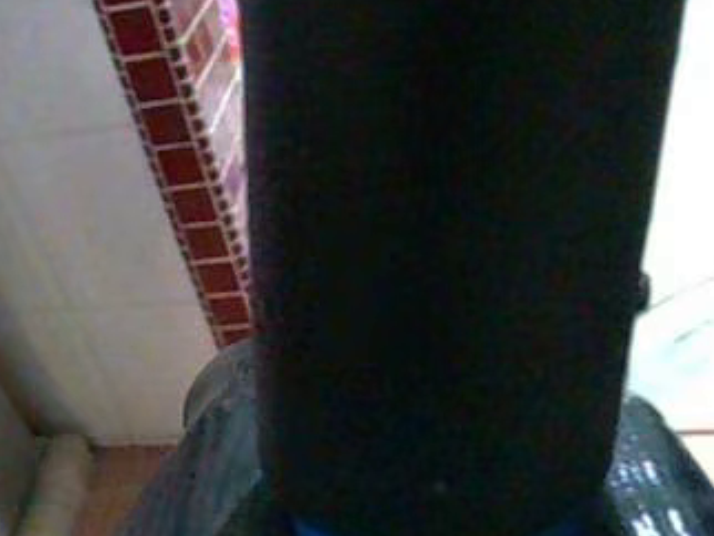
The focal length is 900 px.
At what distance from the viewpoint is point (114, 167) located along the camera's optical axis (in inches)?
35.59

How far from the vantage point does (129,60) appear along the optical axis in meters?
0.828

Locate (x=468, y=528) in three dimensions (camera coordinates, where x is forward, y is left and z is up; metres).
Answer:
(0.058, -0.007, -0.017)

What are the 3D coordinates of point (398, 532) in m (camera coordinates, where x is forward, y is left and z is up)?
(0.058, -0.003, -0.017)

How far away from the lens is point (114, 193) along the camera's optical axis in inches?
36.38

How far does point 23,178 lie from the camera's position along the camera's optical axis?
0.929 metres

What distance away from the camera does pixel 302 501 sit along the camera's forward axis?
6.1 cm

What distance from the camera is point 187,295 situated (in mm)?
993

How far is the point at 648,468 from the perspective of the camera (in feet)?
0.217

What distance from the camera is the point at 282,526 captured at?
6.1cm

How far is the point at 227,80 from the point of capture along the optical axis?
92.7 centimetres

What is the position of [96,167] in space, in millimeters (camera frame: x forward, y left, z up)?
(907, 262, 101)
